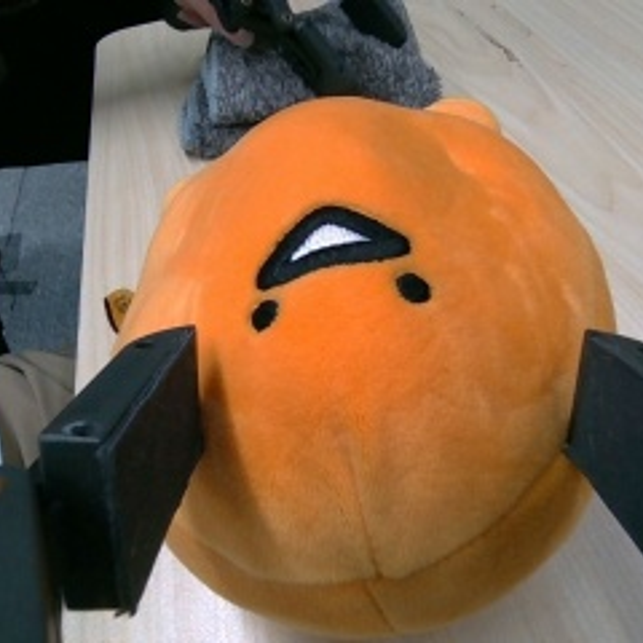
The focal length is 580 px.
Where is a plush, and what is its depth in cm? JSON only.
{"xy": [373, 263], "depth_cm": 8.9}
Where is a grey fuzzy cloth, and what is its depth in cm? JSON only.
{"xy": [247, 84], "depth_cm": 29.8}
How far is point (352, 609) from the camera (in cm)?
9.2
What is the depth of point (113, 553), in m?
0.07
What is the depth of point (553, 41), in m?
0.36
